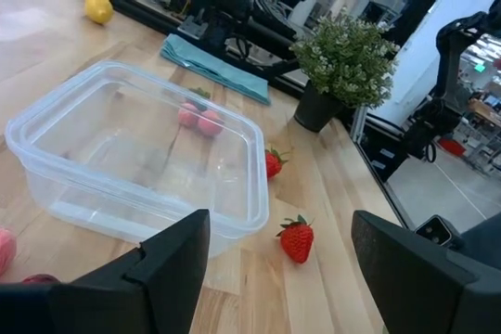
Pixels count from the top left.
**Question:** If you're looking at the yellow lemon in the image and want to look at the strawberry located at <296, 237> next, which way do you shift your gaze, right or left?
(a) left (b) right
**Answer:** b

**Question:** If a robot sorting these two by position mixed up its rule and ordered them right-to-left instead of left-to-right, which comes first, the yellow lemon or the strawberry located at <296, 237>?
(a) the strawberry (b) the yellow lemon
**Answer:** a

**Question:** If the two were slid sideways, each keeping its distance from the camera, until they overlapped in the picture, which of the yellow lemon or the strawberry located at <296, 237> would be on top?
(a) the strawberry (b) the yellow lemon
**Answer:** a

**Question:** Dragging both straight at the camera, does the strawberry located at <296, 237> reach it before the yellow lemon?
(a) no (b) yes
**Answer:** b

